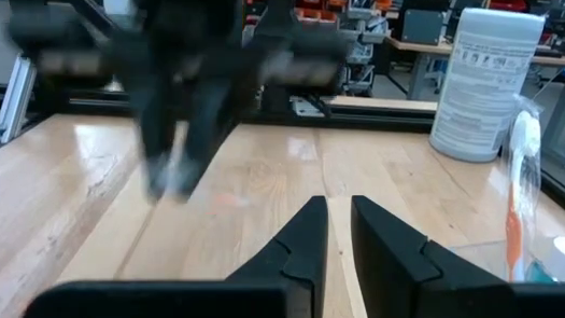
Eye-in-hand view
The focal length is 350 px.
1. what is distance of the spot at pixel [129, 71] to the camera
About 7.4 inches
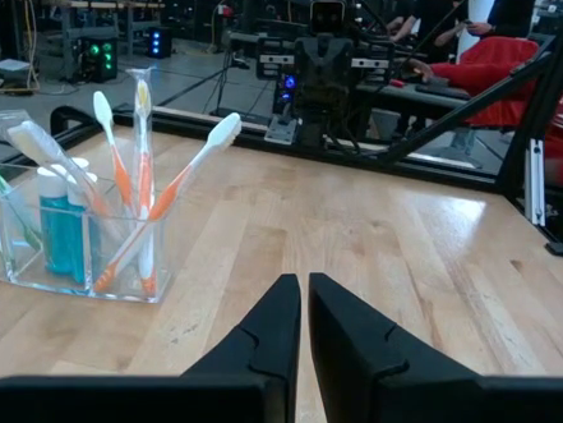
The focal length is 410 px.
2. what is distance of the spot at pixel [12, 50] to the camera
About 157.7 inches
